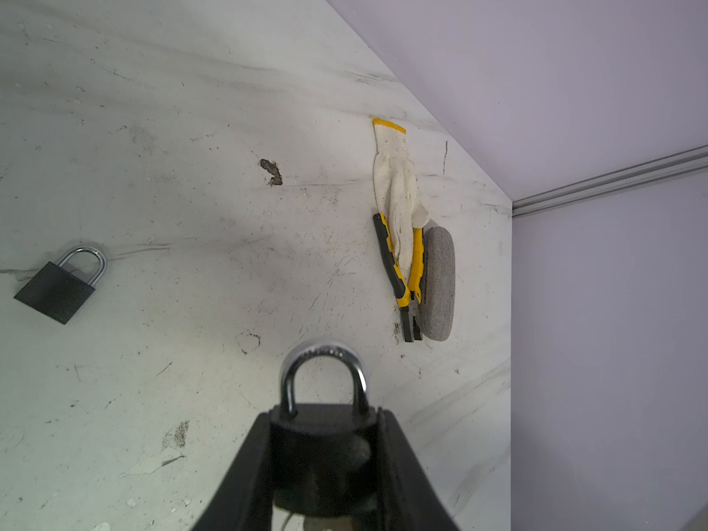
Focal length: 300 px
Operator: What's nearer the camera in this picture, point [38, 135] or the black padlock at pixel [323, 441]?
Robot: the black padlock at pixel [323, 441]
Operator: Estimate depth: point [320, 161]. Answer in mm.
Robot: 367 mm
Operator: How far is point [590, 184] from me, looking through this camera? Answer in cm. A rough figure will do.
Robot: 68 cm
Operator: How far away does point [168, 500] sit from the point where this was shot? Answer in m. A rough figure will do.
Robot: 0.22 m
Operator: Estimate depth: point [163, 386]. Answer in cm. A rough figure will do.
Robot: 23 cm
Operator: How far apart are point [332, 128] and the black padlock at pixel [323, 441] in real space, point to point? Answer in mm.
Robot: 375 mm
